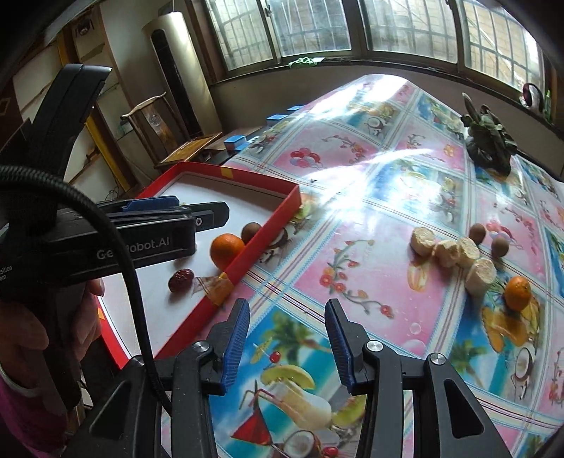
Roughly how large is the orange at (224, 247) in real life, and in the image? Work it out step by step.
Physical size ≈ 3.4 cm
Opposite edges: (212, 262), (236, 235)
Size in the image = √((236 − 212)² + (262 − 235)²) = 36 px
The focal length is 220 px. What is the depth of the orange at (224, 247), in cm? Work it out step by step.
Depth = focal length × physical size ÷ size in the image = 220 × 3.4 ÷ 36 = 20.8 cm
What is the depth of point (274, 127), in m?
0.363
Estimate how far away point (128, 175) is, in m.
1.488
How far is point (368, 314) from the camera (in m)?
0.159
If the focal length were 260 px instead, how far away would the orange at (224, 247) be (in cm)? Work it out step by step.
Depth = focal length × physical size ÷ size in the image = 260 × 3.4 ÷ 36 = 24.6 cm
